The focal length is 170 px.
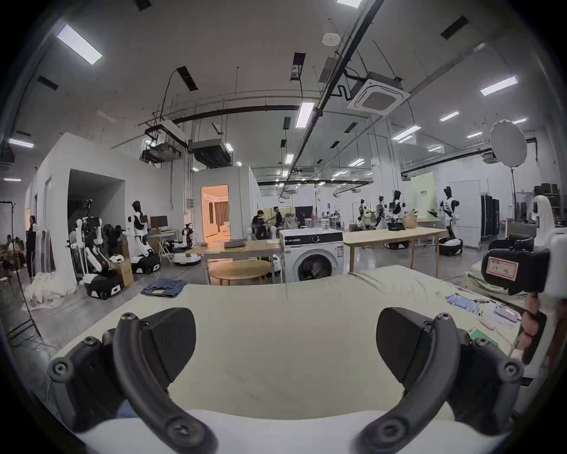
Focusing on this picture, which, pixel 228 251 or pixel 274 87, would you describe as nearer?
pixel 228 251

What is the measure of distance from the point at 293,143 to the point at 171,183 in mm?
6467

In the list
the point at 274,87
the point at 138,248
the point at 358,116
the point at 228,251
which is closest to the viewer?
the point at 228,251

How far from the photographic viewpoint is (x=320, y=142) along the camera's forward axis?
28.049 ft

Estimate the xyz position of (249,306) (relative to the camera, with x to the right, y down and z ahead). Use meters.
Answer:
(-0.178, 0.409, 0.802)

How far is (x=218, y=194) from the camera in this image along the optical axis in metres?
6.36

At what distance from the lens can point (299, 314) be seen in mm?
704

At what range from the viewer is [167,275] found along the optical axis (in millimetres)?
2755

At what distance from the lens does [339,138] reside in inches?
316.83

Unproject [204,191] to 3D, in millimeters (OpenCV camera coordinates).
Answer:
(-3205, -1446, 6222)

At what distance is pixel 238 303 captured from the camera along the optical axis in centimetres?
82.7

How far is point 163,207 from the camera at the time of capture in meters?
4.90

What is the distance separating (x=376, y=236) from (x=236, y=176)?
5754 millimetres

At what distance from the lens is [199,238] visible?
611.0 cm

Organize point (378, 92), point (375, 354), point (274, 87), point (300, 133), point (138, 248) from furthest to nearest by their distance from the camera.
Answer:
1. point (300, 133)
2. point (274, 87)
3. point (138, 248)
4. point (378, 92)
5. point (375, 354)

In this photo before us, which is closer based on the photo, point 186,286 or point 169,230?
point 186,286

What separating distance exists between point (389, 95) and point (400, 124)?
17.053ft

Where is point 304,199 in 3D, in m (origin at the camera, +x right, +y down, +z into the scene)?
(1.043, -1.390, 8.282)

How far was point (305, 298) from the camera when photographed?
2.867 feet

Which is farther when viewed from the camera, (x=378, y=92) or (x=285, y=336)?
(x=378, y=92)

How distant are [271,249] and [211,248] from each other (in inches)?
25.69

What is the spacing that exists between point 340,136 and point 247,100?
5515mm

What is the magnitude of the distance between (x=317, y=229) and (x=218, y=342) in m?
1.49
